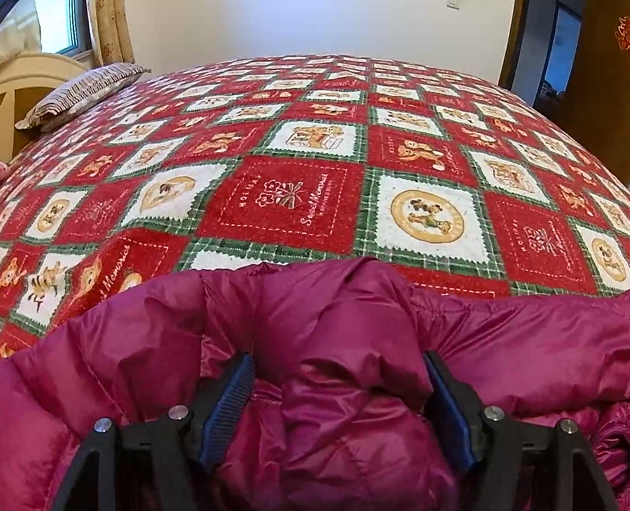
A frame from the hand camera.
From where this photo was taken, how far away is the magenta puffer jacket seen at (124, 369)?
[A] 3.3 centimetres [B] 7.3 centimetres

[B] 7.3 centimetres

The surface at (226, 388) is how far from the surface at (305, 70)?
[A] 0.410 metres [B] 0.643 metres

[B] 0.643 metres

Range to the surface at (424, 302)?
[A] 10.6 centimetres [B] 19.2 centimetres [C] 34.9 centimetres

[A] 10.6 centimetres

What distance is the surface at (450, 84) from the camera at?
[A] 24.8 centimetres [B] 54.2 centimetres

[B] 54.2 centimetres

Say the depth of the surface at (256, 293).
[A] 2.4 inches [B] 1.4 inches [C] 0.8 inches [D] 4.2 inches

[D] 4.2 inches

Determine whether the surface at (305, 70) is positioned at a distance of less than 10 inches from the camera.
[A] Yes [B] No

[B] No

